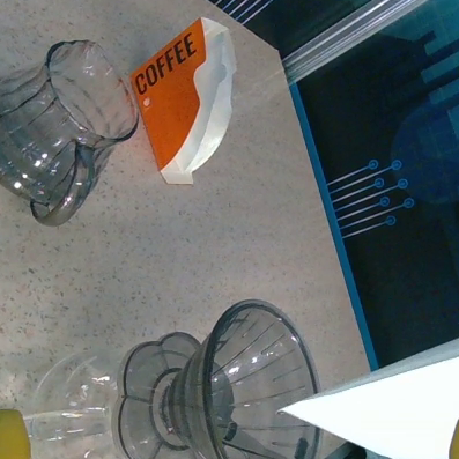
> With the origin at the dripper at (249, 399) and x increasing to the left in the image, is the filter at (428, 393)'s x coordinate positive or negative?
Negative.
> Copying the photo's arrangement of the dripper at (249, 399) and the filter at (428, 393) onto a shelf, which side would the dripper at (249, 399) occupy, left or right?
Left.
